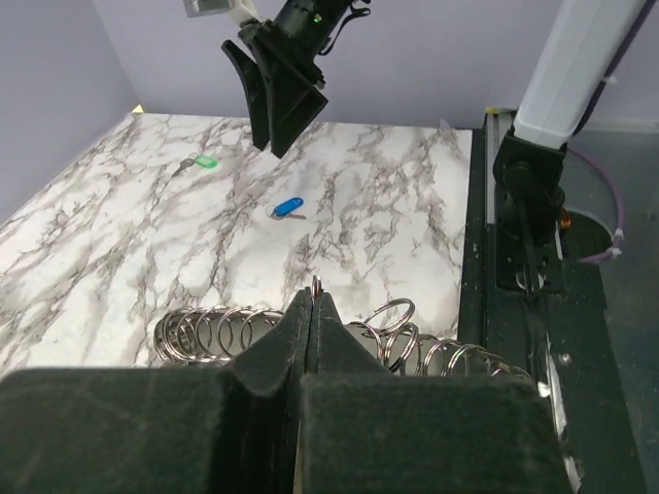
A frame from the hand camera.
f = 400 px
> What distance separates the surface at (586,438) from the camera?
0.349 meters.
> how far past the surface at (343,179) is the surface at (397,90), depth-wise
Something like 0.100 meters.
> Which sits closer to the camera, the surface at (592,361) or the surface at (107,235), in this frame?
The surface at (592,361) is closest.
